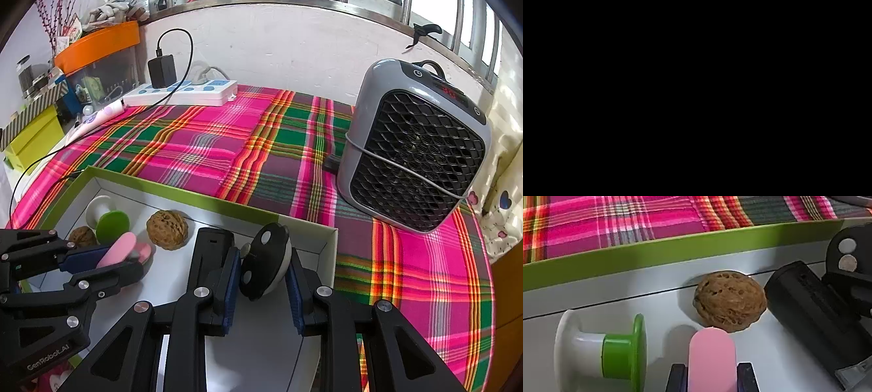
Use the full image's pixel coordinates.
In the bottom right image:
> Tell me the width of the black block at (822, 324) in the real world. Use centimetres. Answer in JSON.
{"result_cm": 2.9}
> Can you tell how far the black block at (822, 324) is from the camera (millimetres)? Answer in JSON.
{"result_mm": 135}
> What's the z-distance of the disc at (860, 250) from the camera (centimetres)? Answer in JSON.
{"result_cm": 15.2}
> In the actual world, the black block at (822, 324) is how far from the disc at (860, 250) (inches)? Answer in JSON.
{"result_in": 2.0}
